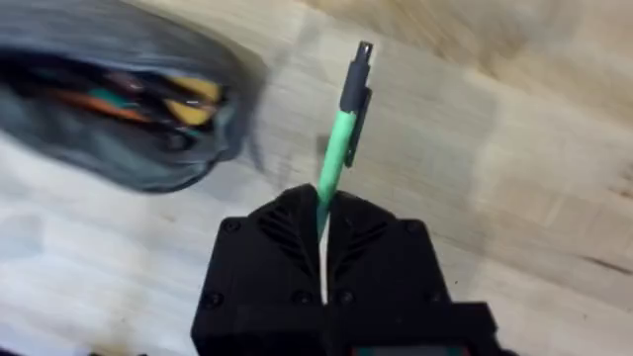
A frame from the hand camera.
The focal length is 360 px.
### Pixel <557, 342> — depth?
1: 13.3 inches 2: 20.4 inches 3: 48.0 inches 4: 31.3 inches
1

### Between the bag at pixel <118, 118> and pixel <468, 163>, how far is it?
1: 10.8 inches 2: 15.5 inches
1

### Can you tell how far the bag at pixel <118, 118> is from the camera?
1: 22.2 inches 2: 31.9 inches 3: 10.8 inches 4: 15.5 inches
3

### From the camera, how far is pixel <543, 128>?
1: 91.5 inches 2: 10.9 inches 3: 22.1 inches 4: 45.0 inches
2

### Pixel <206, 63> and pixel <557, 342>: distance?
1: 8.6 inches 2: 4.8 inches 3: 15.2 inches
3

### camera to pixel <468, 163> distance pls
1: 5.3 inches 2: 1.2 inches 3: 2.5 inches 4: 11.5 inches
4

### What's nearer the camera in this picture, pixel <578, 43> or pixel <206, 63>?
1: pixel <578, 43> 2: pixel <206, 63>
2

### Tell me the distance from the viewpoint to pixel <559, 202>.
1: 24.5 inches 2: 16.8 inches 3: 11.6 inches
3

